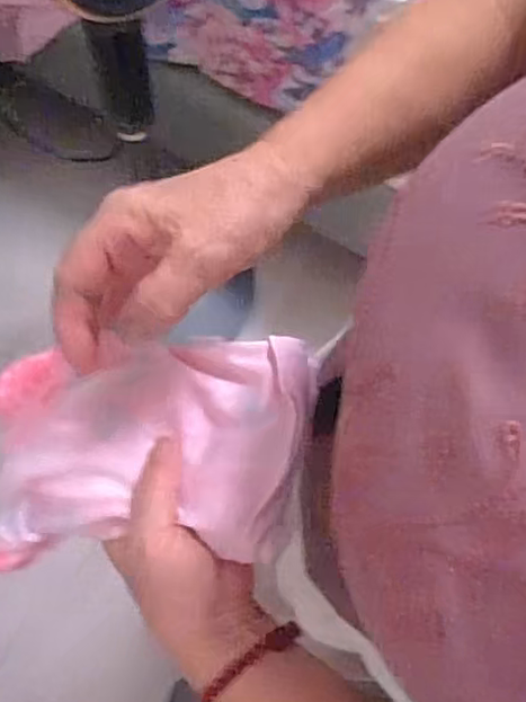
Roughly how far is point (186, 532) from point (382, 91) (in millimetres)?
233

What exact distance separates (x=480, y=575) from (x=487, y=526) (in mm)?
14

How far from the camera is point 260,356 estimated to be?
0.388 meters

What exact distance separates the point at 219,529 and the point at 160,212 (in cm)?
15.8

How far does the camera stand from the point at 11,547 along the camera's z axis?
37.6cm

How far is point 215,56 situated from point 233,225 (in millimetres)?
798

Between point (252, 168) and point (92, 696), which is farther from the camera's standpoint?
point (92, 696)

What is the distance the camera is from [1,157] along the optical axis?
3.942ft

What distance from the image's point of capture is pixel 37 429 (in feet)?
1.237

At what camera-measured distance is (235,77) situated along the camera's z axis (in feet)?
3.357

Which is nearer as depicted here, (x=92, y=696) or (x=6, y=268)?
(x=92, y=696)

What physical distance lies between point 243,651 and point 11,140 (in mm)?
1040

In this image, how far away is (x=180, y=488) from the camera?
0.367 m

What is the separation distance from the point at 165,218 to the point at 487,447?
6.84 inches

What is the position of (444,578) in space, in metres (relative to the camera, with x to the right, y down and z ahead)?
(0.054, 0.068, 0.211)

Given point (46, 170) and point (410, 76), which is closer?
point (410, 76)

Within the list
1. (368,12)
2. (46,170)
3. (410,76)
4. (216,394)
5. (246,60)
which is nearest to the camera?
(410,76)

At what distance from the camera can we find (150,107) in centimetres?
110.1

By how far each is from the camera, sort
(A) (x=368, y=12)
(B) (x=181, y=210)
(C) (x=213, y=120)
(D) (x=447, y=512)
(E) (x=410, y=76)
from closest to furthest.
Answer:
(D) (x=447, y=512), (B) (x=181, y=210), (E) (x=410, y=76), (A) (x=368, y=12), (C) (x=213, y=120)

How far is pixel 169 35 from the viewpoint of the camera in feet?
3.348

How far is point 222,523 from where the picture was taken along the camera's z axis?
358 millimetres

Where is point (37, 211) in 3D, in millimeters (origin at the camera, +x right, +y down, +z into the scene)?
(-397, -245, 1273)

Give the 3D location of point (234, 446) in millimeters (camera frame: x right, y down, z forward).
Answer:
(-15, 50, 370)
